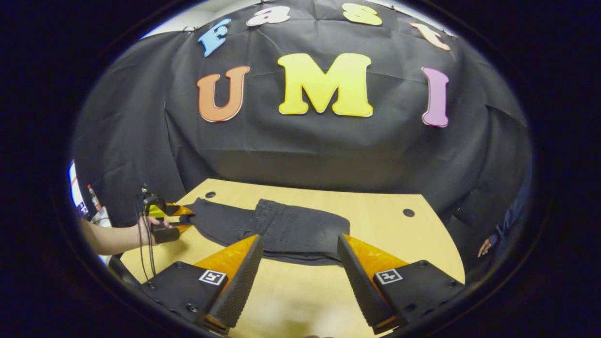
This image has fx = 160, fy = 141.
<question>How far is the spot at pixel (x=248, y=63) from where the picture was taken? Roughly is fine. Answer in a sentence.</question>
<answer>The camera's distance to the spot at pixel (x=248, y=63) comes out to 51 cm.</answer>
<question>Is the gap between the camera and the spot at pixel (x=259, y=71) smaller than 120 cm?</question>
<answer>Yes</answer>
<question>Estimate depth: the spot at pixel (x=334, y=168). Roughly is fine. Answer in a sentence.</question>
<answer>The estimated depth of the spot at pixel (x=334, y=168) from the camera is 62 cm.</answer>
